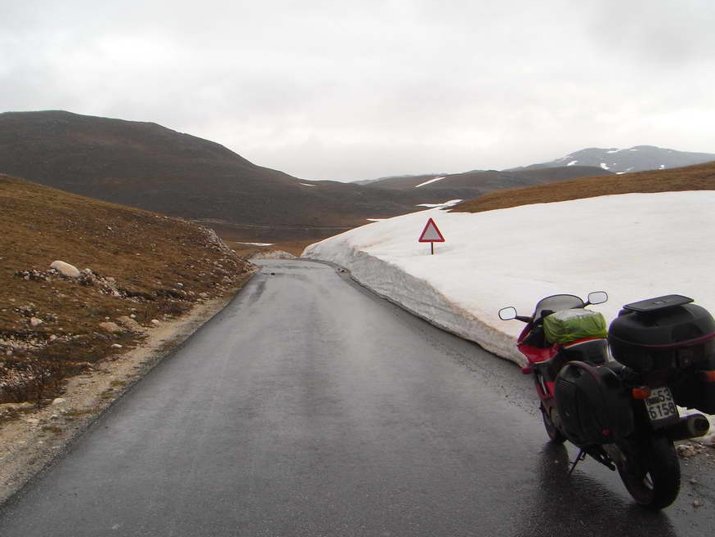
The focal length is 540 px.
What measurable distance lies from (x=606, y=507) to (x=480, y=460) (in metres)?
1.20

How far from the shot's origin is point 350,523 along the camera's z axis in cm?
394

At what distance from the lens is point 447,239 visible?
108ft

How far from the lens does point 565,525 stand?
3.84m

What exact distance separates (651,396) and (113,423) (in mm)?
5516

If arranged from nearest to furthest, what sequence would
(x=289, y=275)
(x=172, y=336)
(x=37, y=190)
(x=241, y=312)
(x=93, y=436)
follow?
(x=93, y=436)
(x=172, y=336)
(x=241, y=312)
(x=289, y=275)
(x=37, y=190)

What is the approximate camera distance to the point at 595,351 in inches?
179

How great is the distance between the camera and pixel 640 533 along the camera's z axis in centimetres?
369

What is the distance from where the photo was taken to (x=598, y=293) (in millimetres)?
5035

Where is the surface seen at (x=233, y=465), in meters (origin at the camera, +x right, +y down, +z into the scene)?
(-1.13, 1.81, 5.05)

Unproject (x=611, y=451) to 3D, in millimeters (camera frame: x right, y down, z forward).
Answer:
(2033, 1462, 4262)

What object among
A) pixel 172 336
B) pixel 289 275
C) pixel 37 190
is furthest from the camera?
pixel 37 190

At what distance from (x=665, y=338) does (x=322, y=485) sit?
2.90 m

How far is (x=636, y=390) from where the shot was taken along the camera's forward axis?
3690 mm

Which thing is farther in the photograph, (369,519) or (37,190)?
(37,190)

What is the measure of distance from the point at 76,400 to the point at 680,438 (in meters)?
6.84

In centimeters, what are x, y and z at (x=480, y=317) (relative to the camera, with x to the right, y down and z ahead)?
(265, 105, 1146)

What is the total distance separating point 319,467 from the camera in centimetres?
495

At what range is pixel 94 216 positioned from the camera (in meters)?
30.9

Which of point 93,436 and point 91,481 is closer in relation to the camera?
point 91,481

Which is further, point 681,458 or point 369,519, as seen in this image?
point 681,458

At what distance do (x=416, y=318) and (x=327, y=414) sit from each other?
809 cm

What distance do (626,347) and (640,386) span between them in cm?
30
